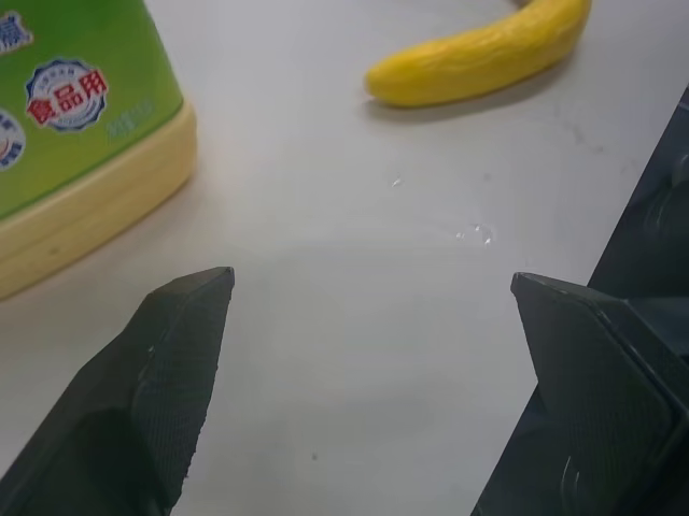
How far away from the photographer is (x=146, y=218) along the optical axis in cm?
20.2

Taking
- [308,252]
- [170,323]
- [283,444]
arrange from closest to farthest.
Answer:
[170,323] < [283,444] < [308,252]

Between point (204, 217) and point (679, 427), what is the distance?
0.19 meters

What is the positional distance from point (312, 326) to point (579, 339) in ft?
0.34

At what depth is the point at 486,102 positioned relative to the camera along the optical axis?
0.736 feet

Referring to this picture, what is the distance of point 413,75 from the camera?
0.697ft

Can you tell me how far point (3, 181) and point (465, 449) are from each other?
17.8 cm

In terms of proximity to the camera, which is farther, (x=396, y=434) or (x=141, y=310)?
(x=396, y=434)

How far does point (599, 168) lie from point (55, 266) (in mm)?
249

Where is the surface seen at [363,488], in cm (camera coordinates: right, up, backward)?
(0.6, -7.2, -13.2)

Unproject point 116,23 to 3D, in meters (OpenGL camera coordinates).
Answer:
(-0.073, 0.076, -0.134)

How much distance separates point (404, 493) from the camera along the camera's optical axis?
13.2cm

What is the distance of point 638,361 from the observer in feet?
0.20

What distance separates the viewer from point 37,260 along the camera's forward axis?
0.17 m

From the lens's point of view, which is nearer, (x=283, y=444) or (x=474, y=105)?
(x=283, y=444)

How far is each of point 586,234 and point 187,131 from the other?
0.18 metres

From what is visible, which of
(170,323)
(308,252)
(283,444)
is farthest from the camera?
(308,252)

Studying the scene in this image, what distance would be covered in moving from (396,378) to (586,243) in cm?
10.5

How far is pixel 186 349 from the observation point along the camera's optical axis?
72 millimetres

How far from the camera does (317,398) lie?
0.477 feet

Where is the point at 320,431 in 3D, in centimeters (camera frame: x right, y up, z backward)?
(-0.8, -5.7, -14.0)

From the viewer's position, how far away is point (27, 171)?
14.4 centimetres

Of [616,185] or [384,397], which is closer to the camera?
[384,397]
